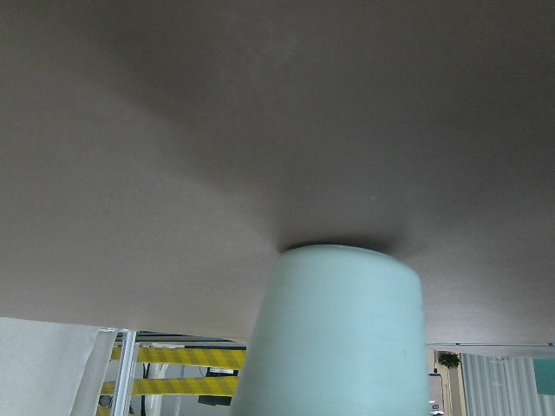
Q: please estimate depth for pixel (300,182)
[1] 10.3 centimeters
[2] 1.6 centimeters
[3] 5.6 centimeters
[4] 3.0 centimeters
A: 1
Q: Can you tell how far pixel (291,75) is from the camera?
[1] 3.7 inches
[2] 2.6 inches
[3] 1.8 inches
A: 2
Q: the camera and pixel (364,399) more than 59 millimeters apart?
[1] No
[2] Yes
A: 2
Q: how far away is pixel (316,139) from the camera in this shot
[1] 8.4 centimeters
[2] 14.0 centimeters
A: 1
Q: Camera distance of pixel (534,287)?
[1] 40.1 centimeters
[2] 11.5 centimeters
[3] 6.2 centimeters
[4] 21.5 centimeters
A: 4
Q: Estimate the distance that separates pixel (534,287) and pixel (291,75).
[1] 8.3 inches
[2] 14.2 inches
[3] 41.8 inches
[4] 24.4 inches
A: 1
